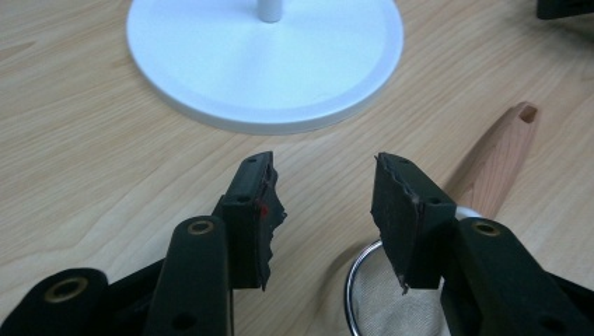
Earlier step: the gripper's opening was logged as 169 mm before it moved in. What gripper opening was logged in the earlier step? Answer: The logged gripper opening was 169 mm.
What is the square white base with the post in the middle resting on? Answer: It's round, on a wood-grain surface.
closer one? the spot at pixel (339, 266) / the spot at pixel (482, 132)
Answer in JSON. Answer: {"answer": "spot at pixel (339, 266)"}
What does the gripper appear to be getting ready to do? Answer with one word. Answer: Grasping
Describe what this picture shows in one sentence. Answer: An open dark gripper is above a light wood-grain surface, near a wooden-handled mesh strainer and a round white base with a post.
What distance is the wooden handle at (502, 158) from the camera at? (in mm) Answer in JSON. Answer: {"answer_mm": 179}
